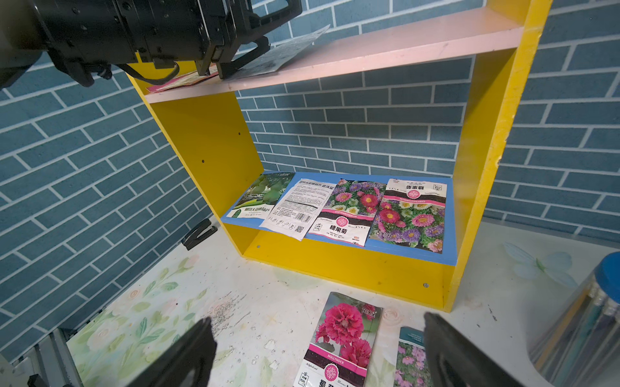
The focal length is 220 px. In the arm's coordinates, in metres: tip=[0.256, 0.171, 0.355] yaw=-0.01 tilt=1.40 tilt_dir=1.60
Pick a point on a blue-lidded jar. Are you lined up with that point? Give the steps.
Blue-lidded jar: pixel (560, 358)
Where the gripper would land if lowered straight down: below the picture
Offset right in the picture ≈ 0.263 m
Offset up in the picture ≈ 0.067 m
Picture right, in the arm's axes = (cos(yaw), sin(yaw)) = (cos(-0.01), sin(-0.01)) = (1.000, -0.010)
Picture up, in the arm's axes = (-sin(yaw), cos(yaw)) = (0.010, 1.000)
Move = offset right × picture right + offset up × picture up = 0.263 × (1.000, -0.010) + 0.067 × (0.010, 1.000) = (0.264, 0.064) m
Target = tip + move = (0.256, 0.171) + (0.264, 0.064) = (0.520, 0.235) m
Distance to move = √(0.264² + 0.064²) = 0.272 m
Lined up (within 0.02 m)? 0.272 ≥ 0.02, so no
